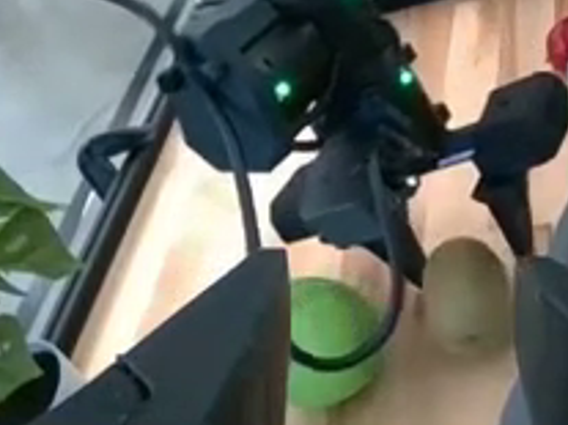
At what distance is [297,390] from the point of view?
0.51m

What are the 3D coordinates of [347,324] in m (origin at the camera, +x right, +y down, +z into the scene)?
(0.036, 0.063, 0.511)

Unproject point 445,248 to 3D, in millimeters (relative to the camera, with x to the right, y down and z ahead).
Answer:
(97, 21, 530)

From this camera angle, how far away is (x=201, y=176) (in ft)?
2.51

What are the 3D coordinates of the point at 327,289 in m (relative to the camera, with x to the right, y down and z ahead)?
(0.026, 0.044, 0.521)

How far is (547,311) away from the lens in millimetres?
92

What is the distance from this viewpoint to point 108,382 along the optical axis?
0.07m

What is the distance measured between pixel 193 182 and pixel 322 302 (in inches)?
11.08

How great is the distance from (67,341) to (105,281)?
6.2 cm

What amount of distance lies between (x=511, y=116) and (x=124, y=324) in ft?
1.17

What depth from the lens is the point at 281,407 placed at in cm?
10.2

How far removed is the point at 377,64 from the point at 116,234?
0.36m

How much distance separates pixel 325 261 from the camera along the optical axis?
0.63m

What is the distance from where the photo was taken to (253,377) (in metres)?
0.08

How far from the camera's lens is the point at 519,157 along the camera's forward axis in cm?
45.2

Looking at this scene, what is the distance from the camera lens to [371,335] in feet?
1.72

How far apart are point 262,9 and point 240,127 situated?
0.06 m
